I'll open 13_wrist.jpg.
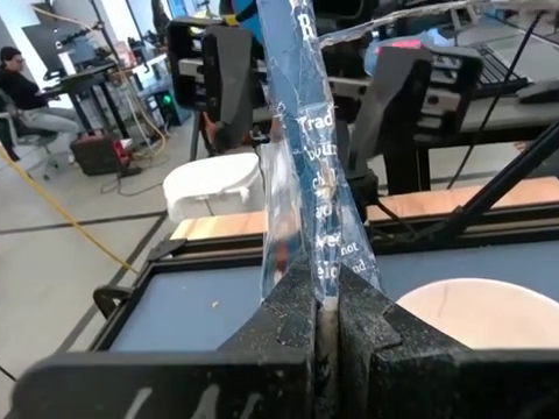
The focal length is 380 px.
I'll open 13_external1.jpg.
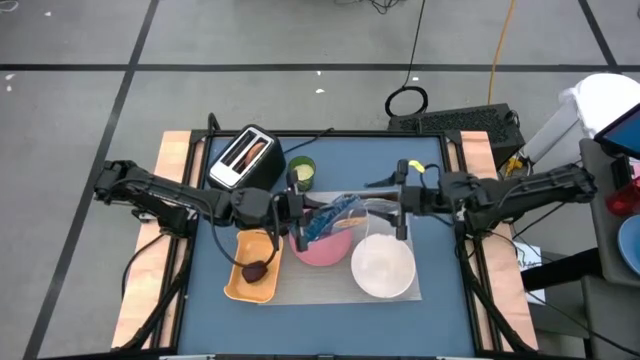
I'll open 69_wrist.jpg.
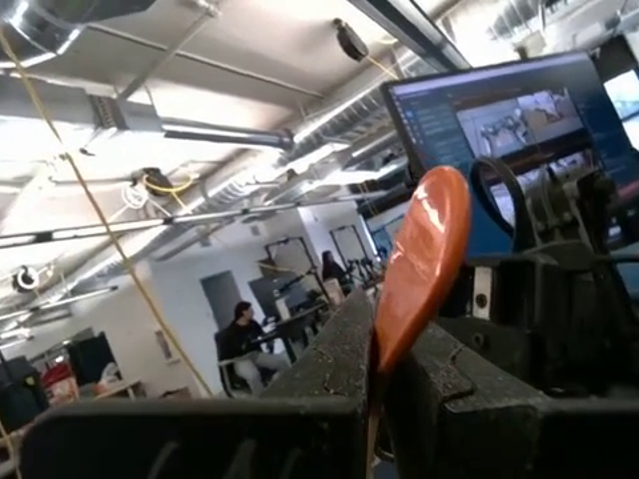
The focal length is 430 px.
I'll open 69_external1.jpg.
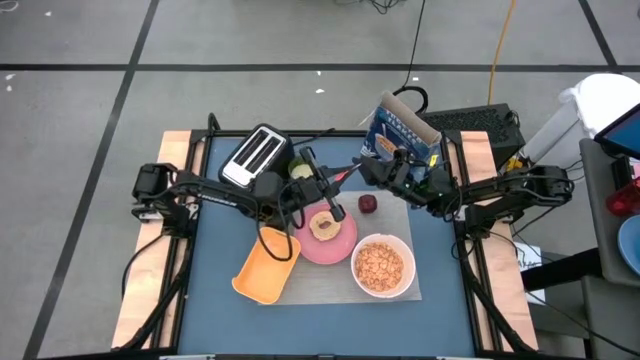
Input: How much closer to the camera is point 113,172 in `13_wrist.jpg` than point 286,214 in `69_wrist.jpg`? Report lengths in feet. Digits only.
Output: 6.3
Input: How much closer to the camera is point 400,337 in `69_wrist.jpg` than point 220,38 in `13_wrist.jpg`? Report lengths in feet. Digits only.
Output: 0.5
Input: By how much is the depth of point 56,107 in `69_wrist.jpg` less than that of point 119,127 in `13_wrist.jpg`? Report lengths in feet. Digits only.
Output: 4.2
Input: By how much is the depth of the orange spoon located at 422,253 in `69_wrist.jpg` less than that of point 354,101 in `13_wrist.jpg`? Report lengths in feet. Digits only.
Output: 0.6
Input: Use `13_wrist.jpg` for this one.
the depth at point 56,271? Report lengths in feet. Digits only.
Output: 8.0
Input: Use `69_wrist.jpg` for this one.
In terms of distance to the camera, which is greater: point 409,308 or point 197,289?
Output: point 197,289
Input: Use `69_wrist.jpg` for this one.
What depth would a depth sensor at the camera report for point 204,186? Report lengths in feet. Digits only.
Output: 16.5
